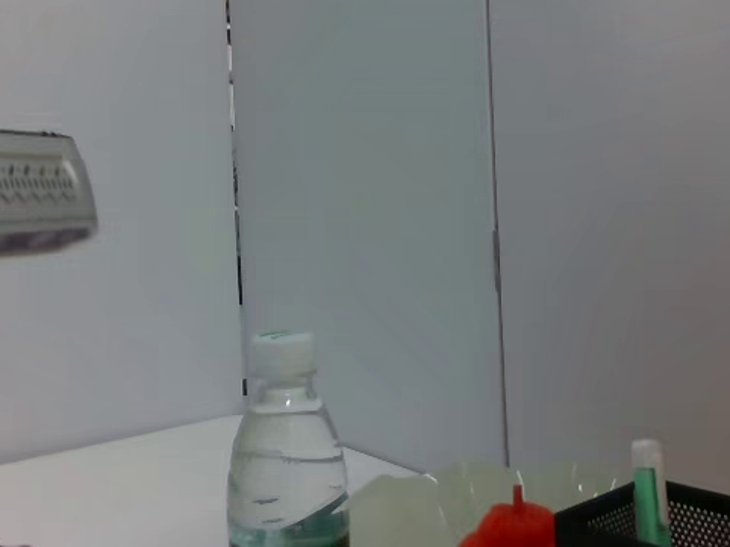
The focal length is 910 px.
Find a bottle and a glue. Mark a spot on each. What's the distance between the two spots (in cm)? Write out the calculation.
Bottle: at (279, 456), depth ≈ 45.2 cm
Glue: at (645, 482), depth ≈ 42.0 cm
Difference across the image ≈ 17.0 cm
Depth difference = 45.2 - 42.0 = 3.2 cm
Total distance = √(difference across the image² + depth difference²) = √(17.0² + 3.2²) = 17.3 cm
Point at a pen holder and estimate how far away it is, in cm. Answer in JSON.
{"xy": [694, 521], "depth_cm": 42.1}
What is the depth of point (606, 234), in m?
0.632
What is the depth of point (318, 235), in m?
0.919
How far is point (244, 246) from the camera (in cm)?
104.0
